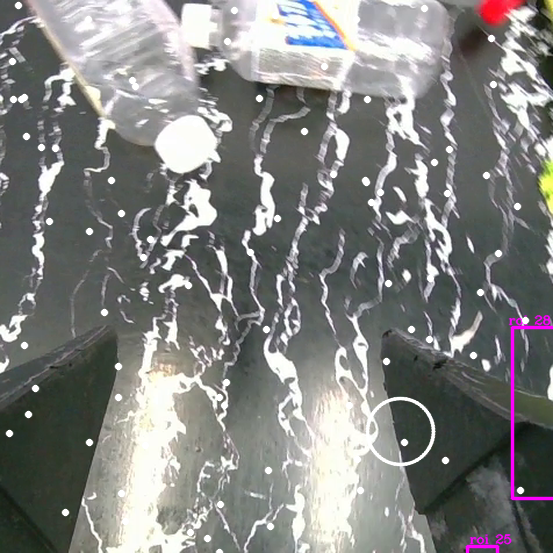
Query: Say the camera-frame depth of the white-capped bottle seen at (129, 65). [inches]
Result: 11.9 in.
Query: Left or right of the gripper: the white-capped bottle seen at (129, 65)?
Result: Left.
